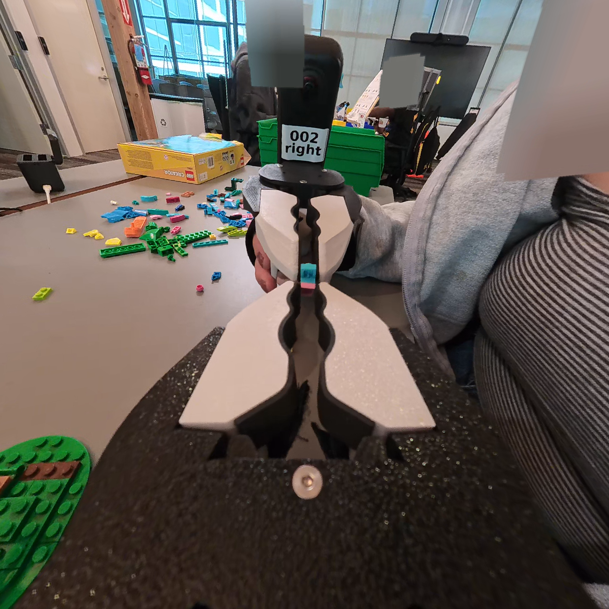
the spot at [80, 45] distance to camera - 337 cm.
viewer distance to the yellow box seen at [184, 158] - 56 cm.
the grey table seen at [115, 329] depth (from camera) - 22 cm.
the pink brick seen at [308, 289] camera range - 14 cm.
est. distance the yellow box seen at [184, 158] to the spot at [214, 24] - 611 cm.
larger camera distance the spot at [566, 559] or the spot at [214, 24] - The spot at [214, 24].
